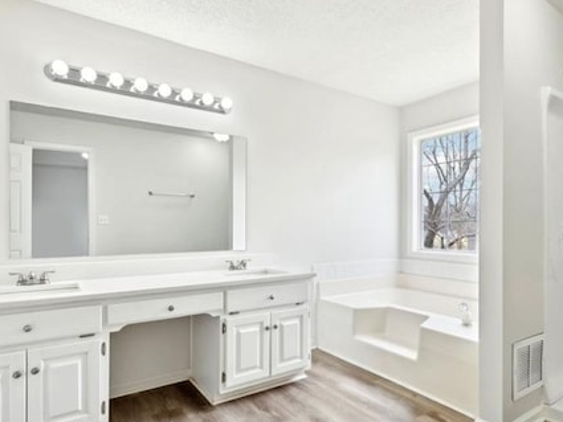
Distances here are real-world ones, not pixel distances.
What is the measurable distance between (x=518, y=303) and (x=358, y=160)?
2.05 meters

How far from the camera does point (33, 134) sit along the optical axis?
2.12 m

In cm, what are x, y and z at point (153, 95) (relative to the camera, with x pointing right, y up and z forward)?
(-88, 78, 248)

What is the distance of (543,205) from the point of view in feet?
7.05

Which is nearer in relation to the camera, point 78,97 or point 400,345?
point 78,97

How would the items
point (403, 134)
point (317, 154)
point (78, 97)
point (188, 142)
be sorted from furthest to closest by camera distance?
point (403, 134), point (317, 154), point (188, 142), point (78, 97)

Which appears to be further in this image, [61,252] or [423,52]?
[423,52]

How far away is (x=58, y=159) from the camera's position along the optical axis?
7.22 ft

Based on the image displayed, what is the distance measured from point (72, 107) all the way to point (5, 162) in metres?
0.50

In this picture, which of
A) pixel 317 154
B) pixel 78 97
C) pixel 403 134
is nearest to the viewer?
pixel 78 97

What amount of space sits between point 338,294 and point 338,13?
2314 millimetres

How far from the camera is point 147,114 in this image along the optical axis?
2.49m

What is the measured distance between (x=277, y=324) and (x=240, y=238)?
77 centimetres

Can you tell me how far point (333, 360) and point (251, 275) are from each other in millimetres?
1179

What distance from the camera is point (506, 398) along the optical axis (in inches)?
73.1

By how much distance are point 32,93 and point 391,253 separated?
3416 millimetres

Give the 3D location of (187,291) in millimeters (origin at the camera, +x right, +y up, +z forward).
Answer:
(-556, -480, 2053)

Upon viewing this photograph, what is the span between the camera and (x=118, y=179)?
239cm

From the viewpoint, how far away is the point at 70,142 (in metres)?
2.24

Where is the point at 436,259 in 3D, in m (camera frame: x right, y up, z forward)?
(1.56, -0.51, 3.63)

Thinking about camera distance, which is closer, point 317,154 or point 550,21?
point 550,21

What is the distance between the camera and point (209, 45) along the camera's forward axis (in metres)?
2.67

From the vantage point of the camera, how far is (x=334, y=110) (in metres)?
3.50
